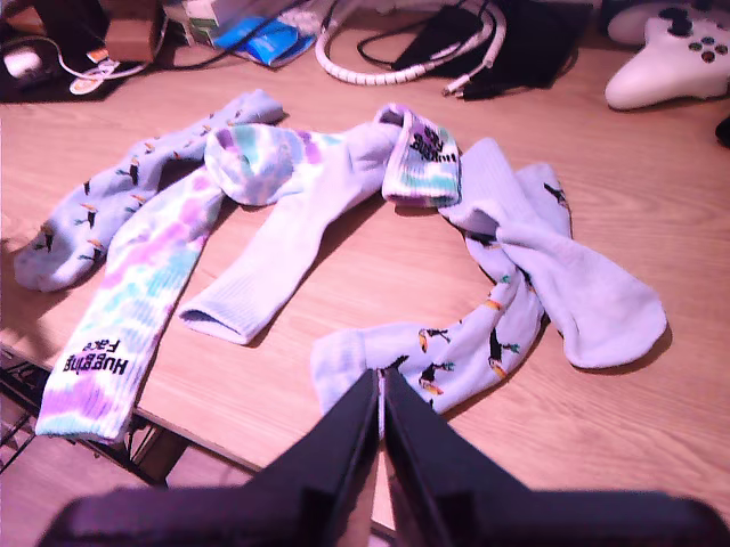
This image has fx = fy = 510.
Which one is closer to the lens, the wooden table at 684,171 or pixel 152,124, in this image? the wooden table at 684,171
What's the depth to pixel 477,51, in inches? 22.0 in
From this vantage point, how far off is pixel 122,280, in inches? 16.4 in
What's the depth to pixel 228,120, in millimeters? 546 mm
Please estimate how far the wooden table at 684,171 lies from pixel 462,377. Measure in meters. 0.261 m
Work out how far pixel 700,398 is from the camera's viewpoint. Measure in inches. 11.5 in
